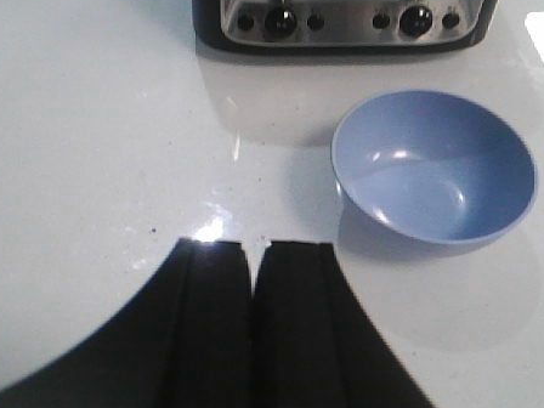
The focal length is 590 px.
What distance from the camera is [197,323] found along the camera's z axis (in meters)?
0.090

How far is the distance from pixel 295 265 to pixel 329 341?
0.022 meters

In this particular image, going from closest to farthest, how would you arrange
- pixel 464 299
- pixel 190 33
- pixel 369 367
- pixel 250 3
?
pixel 369 367, pixel 464 299, pixel 250 3, pixel 190 33

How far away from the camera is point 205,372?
0.267 feet

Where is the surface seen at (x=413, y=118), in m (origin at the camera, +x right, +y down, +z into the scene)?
(0.107, -0.065, 0.451)

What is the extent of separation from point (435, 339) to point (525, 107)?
0.234 m

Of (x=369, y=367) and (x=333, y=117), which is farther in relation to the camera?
(x=333, y=117)

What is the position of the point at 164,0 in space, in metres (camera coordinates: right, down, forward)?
(-0.109, -0.205, 0.585)

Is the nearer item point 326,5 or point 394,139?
point 394,139

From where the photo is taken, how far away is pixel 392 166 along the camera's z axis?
460 millimetres

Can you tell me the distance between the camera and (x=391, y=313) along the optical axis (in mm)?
399

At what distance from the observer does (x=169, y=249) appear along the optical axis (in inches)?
16.57

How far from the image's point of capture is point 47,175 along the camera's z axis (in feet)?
1.494

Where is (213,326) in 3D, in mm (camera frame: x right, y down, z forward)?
(-9, 18, 90)

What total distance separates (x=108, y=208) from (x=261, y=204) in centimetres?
11.3

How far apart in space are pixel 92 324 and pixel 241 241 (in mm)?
113

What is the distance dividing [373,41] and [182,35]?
180mm

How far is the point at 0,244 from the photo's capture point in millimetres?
421

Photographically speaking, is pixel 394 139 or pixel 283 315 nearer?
pixel 283 315

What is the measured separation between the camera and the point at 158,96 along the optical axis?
0.507m

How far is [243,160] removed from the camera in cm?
46.8

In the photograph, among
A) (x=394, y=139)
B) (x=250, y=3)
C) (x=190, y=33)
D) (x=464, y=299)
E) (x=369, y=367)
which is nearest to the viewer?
(x=369, y=367)

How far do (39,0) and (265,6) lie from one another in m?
0.249
